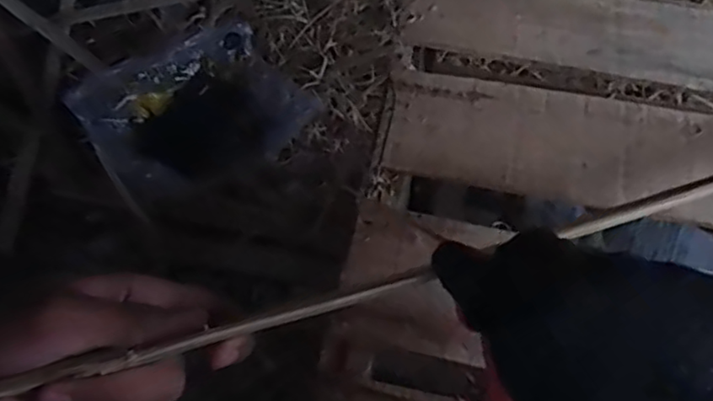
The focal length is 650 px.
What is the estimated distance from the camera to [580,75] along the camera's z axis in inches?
18.94

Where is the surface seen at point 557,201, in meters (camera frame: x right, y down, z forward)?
(0.131, 0.001, 0.421)

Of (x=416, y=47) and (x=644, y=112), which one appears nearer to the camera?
(x=644, y=112)

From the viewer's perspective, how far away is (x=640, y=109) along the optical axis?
0.45m

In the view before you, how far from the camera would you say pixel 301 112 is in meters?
0.89

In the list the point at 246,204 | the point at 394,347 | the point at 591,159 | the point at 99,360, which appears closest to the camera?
the point at 99,360

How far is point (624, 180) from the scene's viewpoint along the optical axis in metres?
0.42

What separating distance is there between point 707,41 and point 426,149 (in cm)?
24.4

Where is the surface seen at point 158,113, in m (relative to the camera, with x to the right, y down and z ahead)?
(-0.272, -0.120, 0.897)

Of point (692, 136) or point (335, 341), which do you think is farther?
point (692, 136)

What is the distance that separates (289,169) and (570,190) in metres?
0.49

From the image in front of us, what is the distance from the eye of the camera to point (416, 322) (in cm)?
36.9

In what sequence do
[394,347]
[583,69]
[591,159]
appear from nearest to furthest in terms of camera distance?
[394,347]
[591,159]
[583,69]

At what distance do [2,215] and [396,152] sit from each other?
63.0 centimetres

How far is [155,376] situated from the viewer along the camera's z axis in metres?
0.29

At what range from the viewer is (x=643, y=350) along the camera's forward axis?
0.24 metres

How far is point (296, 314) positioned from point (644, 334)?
0.489 feet

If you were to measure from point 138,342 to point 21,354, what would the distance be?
0.150 ft

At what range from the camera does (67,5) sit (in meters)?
1.03

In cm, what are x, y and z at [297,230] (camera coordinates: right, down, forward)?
(-7.6, 3.8, 83.4)

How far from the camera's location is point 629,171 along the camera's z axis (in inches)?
16.80

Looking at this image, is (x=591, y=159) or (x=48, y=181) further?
(x=48, y=181)

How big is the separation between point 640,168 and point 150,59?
27.80 inches
